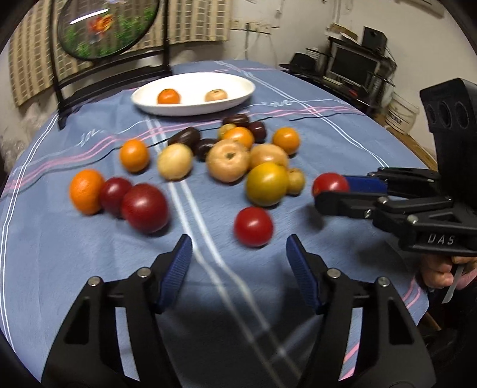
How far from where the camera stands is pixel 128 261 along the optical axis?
0.377ft

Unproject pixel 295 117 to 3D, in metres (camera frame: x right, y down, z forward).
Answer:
(0.108, -0.135, 0.315)

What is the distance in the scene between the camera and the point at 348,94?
0.856m

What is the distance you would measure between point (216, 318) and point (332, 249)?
0.366 ft

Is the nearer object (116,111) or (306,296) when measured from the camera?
(306,296)

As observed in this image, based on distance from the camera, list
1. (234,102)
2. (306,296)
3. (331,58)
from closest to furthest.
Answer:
(306,296), (234,102), (331,58)

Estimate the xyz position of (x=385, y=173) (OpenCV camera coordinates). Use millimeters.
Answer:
(135, -14, 128)

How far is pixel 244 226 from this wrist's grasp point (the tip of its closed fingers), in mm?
9

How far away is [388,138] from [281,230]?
410 mm

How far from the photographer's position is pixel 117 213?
140 millimetres

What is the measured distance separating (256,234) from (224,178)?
0.239 feet

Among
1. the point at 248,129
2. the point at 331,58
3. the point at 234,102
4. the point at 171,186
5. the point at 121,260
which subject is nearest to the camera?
the point at 121,260

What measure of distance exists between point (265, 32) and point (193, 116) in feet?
4.219

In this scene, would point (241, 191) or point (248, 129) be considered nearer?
point (241, 191)

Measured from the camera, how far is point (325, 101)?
403 mm

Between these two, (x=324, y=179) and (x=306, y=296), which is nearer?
(x=306, y=296)

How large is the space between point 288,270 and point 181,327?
0.299ft

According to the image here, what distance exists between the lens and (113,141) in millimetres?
217

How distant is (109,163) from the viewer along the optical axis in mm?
197

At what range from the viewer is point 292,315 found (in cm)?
9.9

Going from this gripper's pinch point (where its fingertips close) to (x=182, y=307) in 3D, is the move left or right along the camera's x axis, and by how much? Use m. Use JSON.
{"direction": "left", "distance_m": 0.038}

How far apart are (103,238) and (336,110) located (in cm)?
49.1

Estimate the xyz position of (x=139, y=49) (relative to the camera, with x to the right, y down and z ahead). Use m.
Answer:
(-0.572, -0.801, 0.706)

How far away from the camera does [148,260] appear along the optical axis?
4.68 inches

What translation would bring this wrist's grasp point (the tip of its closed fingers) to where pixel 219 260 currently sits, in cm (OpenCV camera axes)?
(-1.5, 2.1, 0.6)

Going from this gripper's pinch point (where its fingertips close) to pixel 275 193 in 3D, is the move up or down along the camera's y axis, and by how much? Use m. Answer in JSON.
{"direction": "up", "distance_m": 0.031}

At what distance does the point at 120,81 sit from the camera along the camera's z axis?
0.371 m
